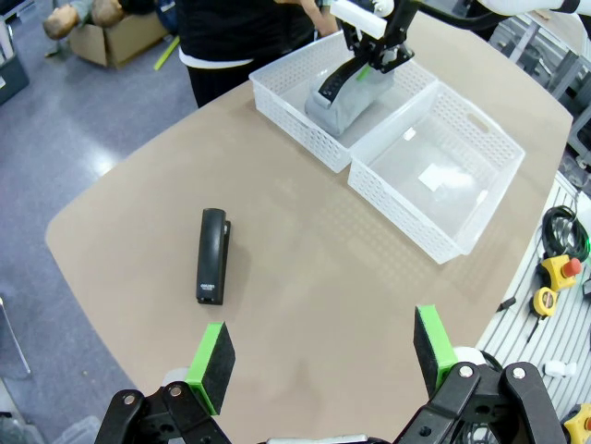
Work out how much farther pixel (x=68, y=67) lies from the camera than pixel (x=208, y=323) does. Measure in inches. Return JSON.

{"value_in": 58.1}

